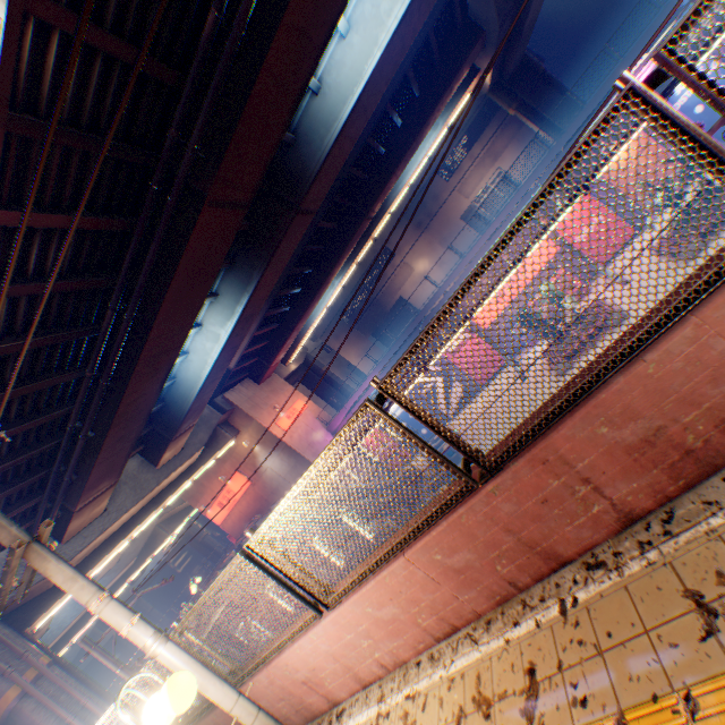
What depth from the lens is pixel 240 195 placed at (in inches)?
392

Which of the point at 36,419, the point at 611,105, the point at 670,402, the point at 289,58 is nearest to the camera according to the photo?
the point at 611,105

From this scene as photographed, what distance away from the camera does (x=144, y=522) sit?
19.9m

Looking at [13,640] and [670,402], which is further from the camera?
[13,640]

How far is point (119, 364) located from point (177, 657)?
9805 mm

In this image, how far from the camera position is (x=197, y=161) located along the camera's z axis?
8.59 meters

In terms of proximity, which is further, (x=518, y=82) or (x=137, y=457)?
(x=518, y=82)

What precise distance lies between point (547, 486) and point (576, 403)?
30.7 inches

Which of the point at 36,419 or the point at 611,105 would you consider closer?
the point at 611,105

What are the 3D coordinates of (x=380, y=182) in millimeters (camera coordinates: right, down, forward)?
(1116, -11408, 23031)

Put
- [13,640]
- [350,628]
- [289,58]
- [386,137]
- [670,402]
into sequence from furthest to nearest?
[386,137] → [13,640] → [289,58] → [350,628] → [670,402]

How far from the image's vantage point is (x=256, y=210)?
14.2 m

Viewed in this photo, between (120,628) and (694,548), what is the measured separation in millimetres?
5321

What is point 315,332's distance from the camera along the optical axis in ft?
168

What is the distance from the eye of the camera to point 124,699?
6059 millimetres

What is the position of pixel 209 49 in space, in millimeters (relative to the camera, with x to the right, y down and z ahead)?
(-3156, -6440, 7453)

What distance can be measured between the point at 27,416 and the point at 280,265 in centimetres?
1021

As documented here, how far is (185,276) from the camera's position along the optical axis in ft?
33.7

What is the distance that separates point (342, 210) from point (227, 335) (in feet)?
41.7

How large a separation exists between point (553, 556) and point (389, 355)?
24.6 meters

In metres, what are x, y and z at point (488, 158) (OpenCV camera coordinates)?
(13.75, -22.26, 39.47)

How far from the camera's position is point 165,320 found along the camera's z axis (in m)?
10.9

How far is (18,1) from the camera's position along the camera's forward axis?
5059mm
